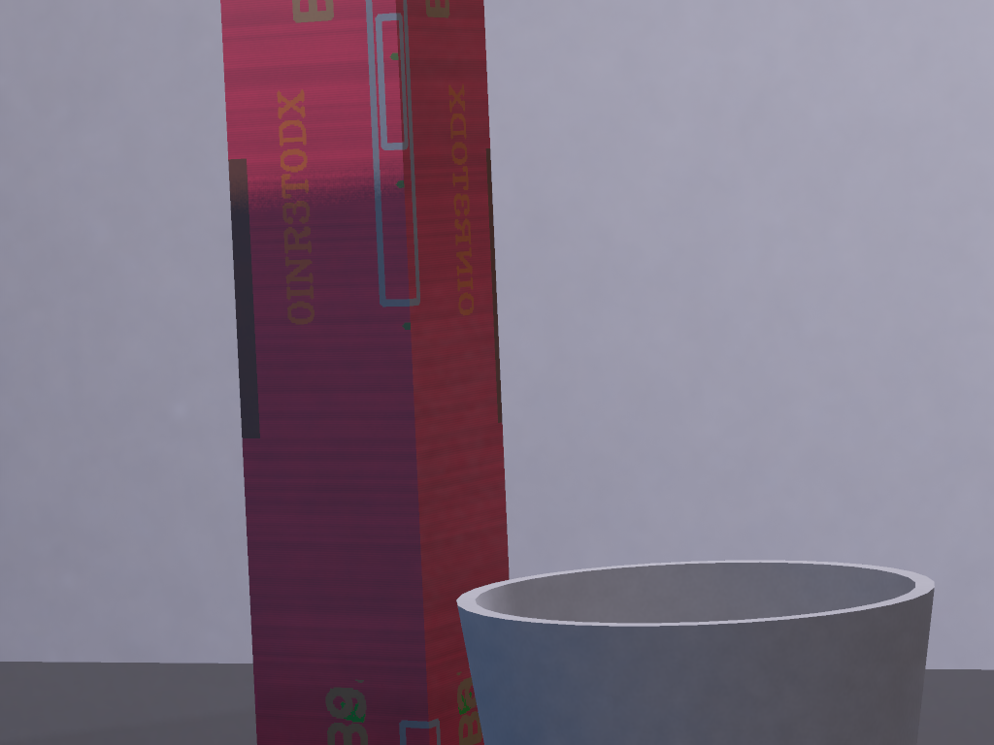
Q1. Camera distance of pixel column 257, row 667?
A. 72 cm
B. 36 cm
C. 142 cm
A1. A

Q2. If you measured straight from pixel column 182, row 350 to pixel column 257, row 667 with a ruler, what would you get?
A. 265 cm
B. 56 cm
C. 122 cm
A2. A

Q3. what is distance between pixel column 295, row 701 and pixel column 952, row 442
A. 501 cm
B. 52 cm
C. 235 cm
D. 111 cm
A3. C

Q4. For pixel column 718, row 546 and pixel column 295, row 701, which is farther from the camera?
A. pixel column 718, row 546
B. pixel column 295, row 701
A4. A

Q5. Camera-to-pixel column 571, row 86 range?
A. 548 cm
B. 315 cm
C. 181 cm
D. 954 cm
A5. B

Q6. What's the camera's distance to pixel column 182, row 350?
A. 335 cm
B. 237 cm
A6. A

